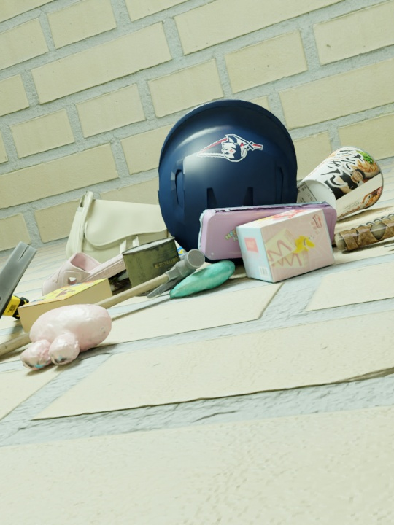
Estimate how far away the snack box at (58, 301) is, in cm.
103.4
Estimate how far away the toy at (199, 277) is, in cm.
97.1
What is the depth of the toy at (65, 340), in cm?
76.8
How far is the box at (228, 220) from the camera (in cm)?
99.1
